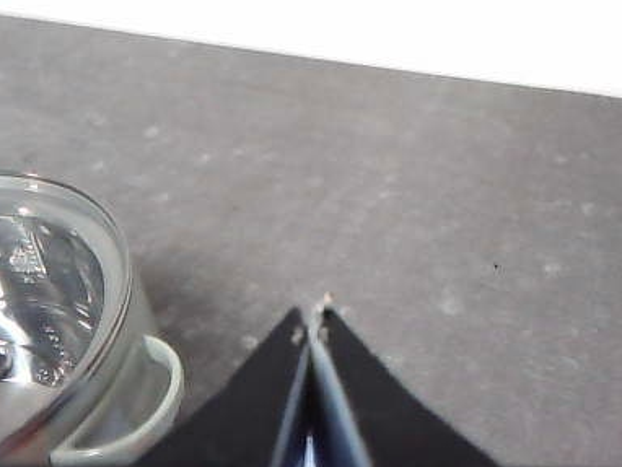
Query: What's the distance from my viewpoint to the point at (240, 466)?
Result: ~3.1 inches
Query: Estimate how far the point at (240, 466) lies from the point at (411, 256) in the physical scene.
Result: ~19.8 inches
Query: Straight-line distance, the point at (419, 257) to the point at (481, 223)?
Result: ~2.6 inches
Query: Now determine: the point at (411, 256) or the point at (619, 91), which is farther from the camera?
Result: the point at (619, 91)
